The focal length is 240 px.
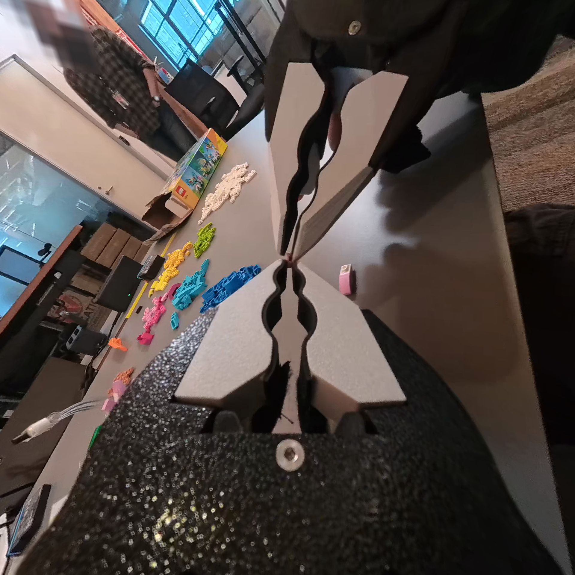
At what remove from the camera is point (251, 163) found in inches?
18.81

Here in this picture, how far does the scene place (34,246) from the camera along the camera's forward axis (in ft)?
9.750

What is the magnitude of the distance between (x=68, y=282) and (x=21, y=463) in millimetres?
1304

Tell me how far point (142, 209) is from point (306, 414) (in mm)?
4566

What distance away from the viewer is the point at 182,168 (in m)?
0.605

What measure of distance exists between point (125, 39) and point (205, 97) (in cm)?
144.1

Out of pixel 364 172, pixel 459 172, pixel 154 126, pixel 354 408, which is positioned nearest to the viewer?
pixel 354 408

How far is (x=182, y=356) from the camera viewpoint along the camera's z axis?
0.075m

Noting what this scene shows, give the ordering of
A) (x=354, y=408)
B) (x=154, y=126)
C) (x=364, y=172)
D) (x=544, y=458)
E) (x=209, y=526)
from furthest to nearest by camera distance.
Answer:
(x=154, y=126) > (x=364, y=172) > (x=544, y=458) > (x=354, y=408) > (x=209, y=526)

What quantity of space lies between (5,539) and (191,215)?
1.964ft

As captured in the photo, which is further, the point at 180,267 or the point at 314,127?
the point at 180,267

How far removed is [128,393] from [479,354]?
0.137m

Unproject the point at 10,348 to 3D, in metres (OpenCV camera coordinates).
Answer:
(-1.440, 0.318, 1.254)

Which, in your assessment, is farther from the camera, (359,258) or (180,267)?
(180,267)

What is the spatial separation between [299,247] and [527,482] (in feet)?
0.435

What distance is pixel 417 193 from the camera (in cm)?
17.6

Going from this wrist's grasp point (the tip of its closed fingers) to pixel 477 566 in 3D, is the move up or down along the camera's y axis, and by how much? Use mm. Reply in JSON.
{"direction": "down", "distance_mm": 58}

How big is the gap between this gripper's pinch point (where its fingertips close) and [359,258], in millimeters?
61

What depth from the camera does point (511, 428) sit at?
9.2 cm

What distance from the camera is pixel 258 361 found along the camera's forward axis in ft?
0.244

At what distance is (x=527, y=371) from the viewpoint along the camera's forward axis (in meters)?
0.097

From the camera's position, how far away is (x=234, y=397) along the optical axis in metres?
0.065

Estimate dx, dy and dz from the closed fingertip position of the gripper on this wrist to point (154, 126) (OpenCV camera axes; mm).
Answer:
(-1061, -1270, 1770)

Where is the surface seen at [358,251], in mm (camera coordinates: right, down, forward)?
(55, -28, 185)

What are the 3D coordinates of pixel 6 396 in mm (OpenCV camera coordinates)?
(-1927, 751, 1654)

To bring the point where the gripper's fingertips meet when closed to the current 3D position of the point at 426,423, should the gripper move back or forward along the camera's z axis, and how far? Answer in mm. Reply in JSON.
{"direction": "back", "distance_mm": 93}

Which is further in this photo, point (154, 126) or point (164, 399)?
point (154, 126)
